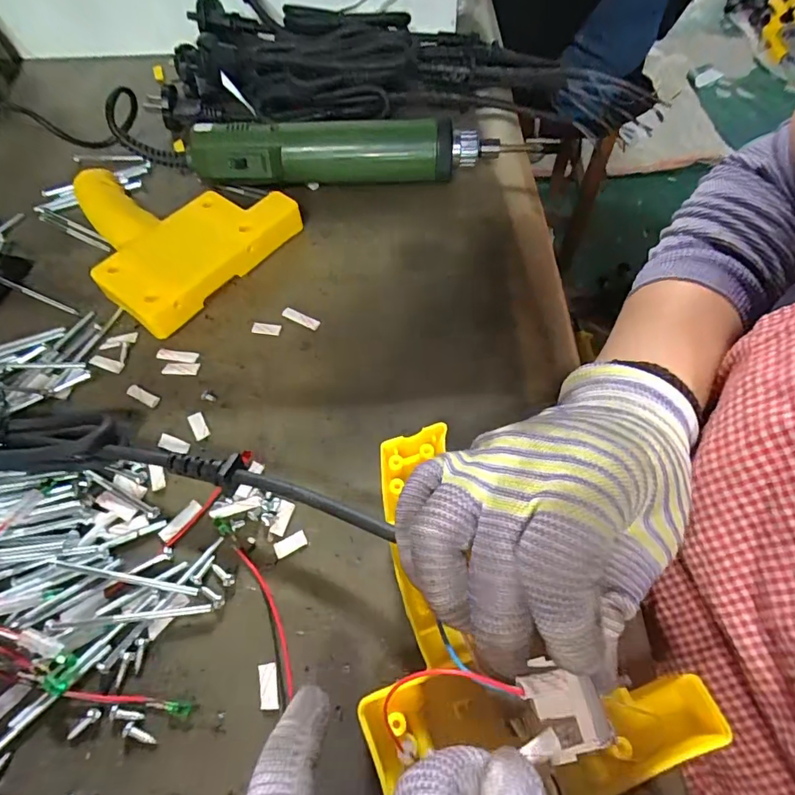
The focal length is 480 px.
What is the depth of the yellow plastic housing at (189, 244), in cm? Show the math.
Opposite edges: (80, 208), (299, 208)
Real size: about 15.0 cm
Size in the image = 299 - 80 = 219 px
Depth = focal length * real size / size in the image = 480 * 15.0 / 219 = 32.9 cm
